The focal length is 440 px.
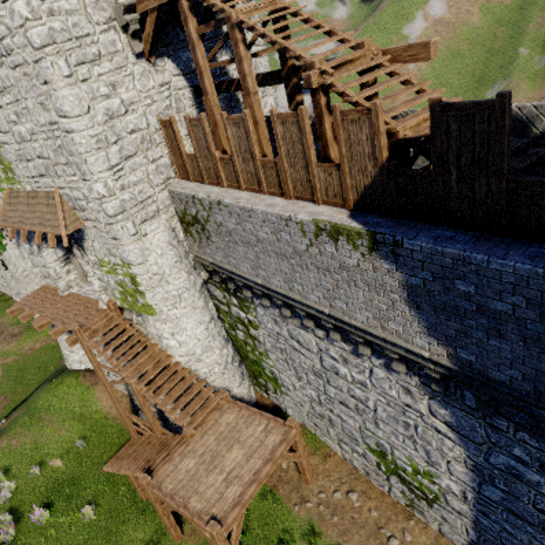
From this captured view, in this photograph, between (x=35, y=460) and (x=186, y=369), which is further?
(x=35, y=460)

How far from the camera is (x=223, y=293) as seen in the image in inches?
671

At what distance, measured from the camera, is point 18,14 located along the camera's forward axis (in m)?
10.9

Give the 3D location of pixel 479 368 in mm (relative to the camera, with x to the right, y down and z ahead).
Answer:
(3645, 1728, 8288)

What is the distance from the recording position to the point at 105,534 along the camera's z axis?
15.5 metres

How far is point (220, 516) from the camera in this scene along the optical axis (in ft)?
38.8

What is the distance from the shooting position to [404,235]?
824cm

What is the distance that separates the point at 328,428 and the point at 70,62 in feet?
46.5

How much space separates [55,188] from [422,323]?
1260 centimetres

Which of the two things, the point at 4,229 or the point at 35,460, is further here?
the point at 4,229

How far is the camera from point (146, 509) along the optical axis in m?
15.8

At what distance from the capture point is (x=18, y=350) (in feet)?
90.4

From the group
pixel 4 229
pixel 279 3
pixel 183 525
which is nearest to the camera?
pixel 279 3

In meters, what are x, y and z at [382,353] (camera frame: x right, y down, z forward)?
(2.63, 2.00, 11.13)

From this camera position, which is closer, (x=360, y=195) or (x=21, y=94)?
(x=360, y=195)

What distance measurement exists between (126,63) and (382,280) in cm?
1027

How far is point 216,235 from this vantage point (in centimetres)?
1387

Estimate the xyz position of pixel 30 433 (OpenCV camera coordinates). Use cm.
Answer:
(-1141, 756, 1938)

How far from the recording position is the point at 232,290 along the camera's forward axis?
53.2ft

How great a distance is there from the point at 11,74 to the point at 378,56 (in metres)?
10.5

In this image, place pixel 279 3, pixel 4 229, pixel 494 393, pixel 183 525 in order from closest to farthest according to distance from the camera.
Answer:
1. pixel 494 393
2. pixel 279 3
3. pixel 183 525
4. pixel 4 229

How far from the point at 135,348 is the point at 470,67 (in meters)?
61.4

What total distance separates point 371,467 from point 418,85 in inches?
447
